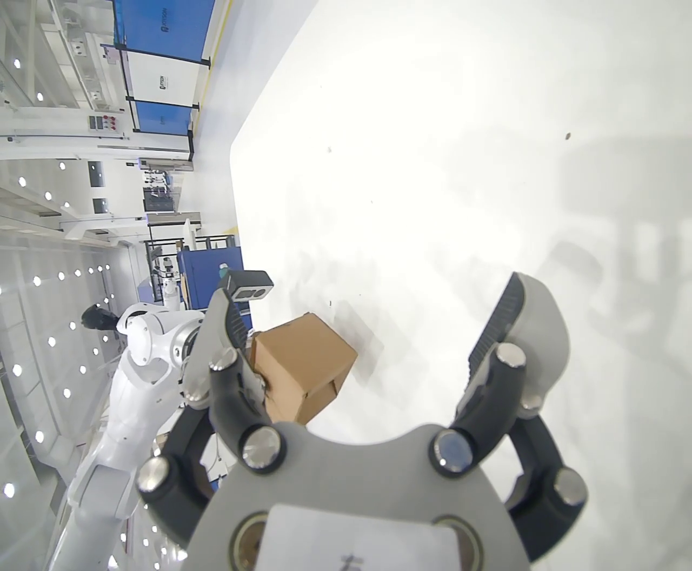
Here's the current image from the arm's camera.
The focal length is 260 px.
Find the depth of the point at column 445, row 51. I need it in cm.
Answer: 19.4 cm
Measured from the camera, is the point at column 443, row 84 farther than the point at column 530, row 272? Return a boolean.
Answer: true
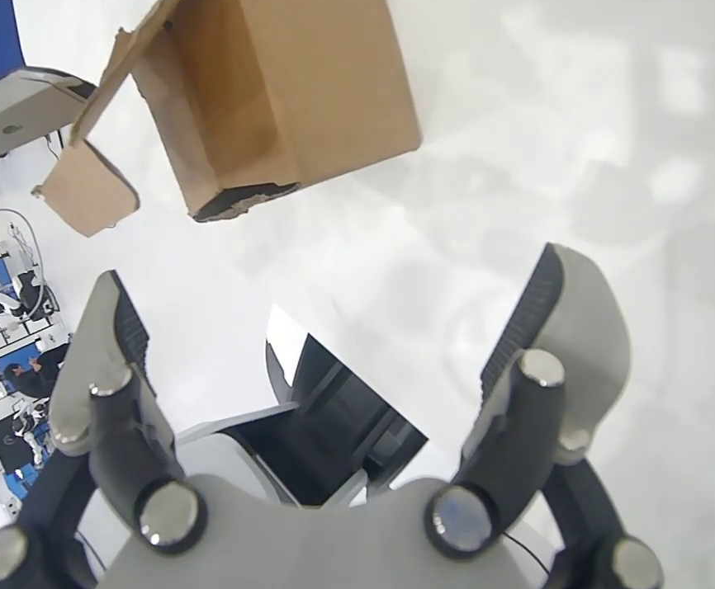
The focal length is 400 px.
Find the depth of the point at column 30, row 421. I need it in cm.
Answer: 480.5 cm
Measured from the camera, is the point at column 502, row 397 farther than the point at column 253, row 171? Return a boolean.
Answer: false
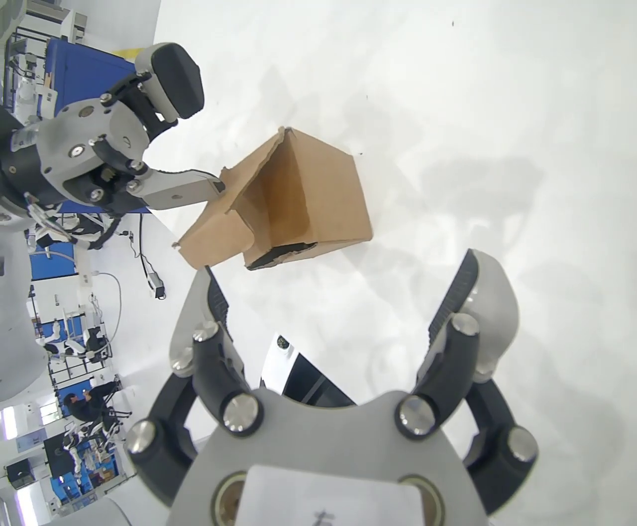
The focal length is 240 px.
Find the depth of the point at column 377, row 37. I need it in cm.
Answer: 19.7 cm
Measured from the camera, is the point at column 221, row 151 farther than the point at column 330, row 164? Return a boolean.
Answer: true
